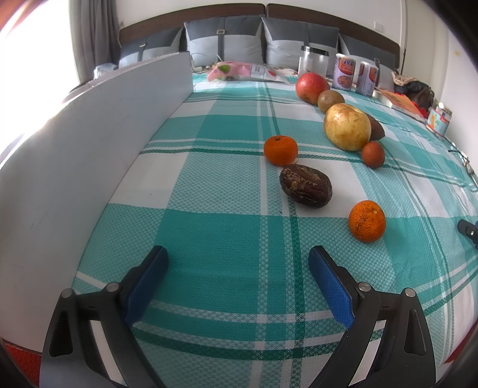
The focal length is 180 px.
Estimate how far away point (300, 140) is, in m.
0.208
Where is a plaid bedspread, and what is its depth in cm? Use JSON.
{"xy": [209, 238], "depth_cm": 12.4}
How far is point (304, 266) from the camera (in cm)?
10.8
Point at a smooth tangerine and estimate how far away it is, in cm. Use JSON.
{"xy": [280, 150], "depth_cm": 16.2}
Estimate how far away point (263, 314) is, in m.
0.089
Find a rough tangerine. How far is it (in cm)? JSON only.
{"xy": [367, 225], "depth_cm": 10.5}
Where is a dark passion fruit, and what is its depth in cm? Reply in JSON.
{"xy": [377, 129], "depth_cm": 19.3}
